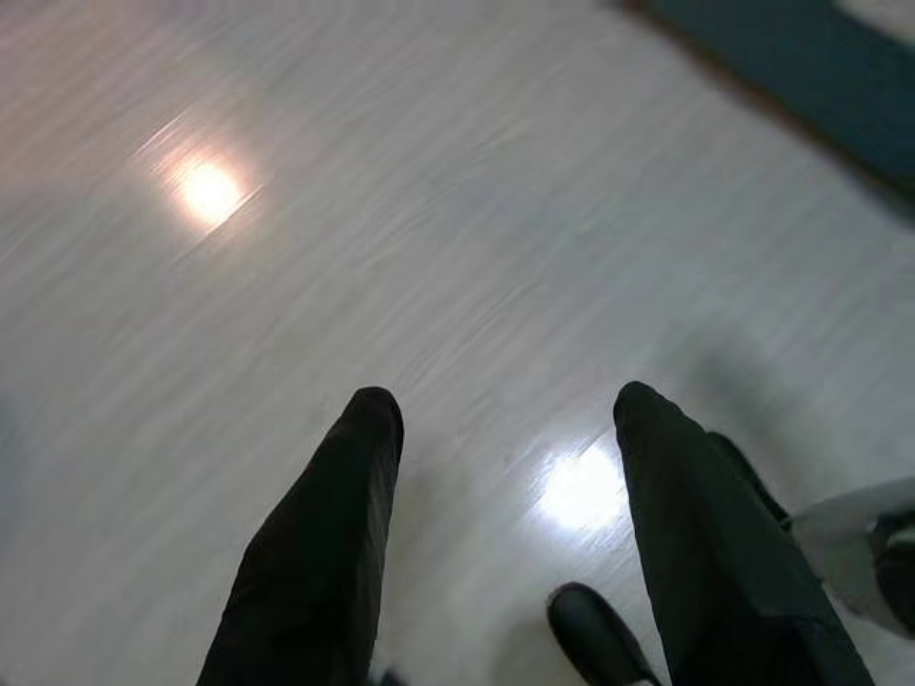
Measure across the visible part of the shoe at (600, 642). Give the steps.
True size ≈ 6.0 cm
Edges: (572, 662), (625, 625)
Size in pixels = √((625 - 572)² + (662 - 625)²) = 65 px
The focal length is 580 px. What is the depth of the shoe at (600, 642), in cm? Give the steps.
Distance = focal length · true size / size in pixels = 580 · 6.0 / 65 = 53.5 cm
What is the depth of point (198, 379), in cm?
72.0
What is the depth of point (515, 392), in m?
0.638
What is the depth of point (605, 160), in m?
0.692
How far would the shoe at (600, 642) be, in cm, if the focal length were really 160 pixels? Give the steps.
Distance = focal length · true size / size in pixels = 160 · 6.0 / 65 = 14.8 cm
